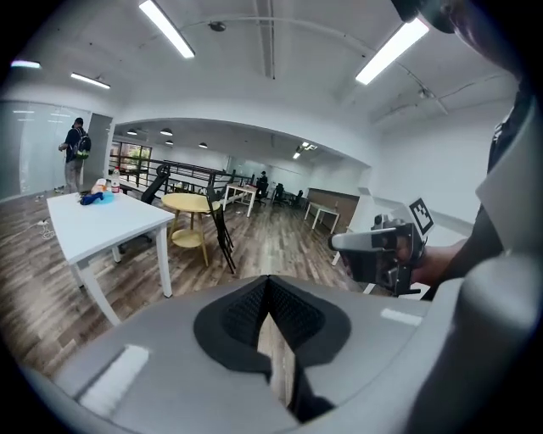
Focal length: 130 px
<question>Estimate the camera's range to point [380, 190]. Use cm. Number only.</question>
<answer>227.5</answer>
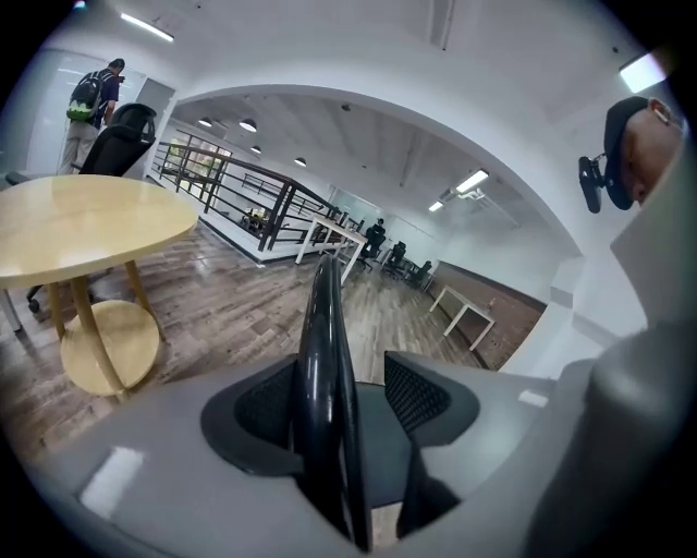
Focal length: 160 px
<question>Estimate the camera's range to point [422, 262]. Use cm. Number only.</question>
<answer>544.3</answer>
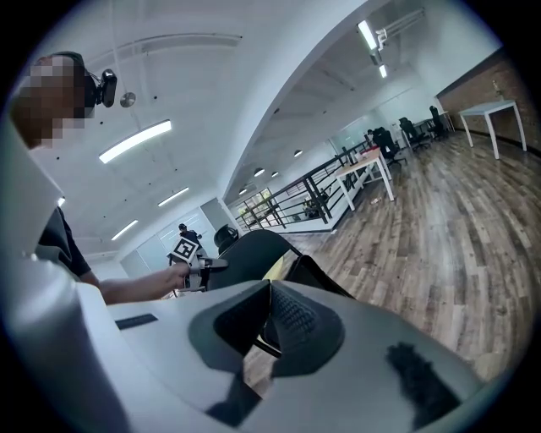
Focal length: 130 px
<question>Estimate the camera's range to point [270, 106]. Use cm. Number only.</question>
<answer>148.3</answer>
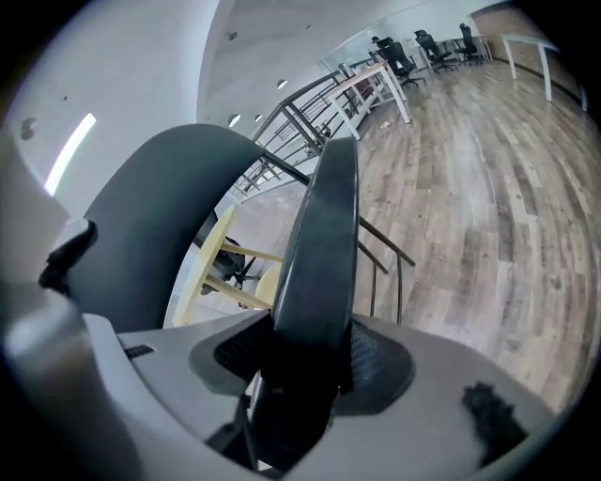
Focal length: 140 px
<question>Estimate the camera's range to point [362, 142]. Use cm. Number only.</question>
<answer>154.0</answer>
